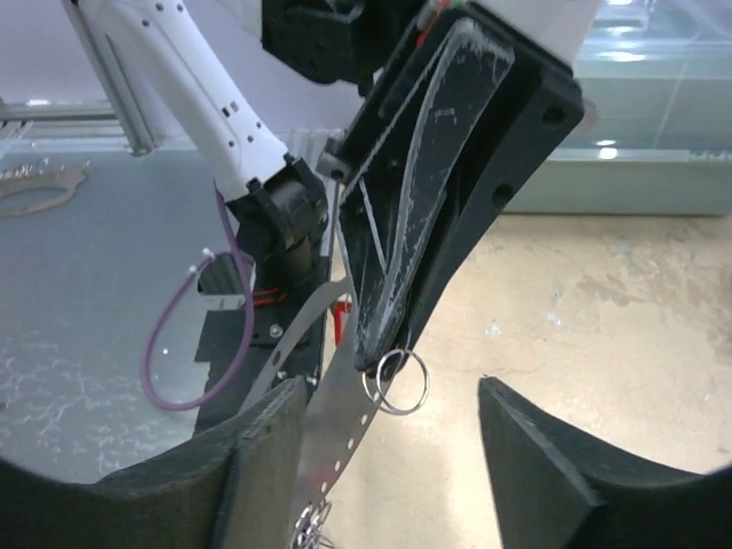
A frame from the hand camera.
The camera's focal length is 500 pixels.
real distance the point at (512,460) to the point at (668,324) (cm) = 51.2
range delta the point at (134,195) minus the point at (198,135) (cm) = 25.0
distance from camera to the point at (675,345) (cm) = 49.3
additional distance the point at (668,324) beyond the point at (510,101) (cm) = 33.9
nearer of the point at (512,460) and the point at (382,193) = point at (512,460)
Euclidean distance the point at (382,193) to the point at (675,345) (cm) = 44.1
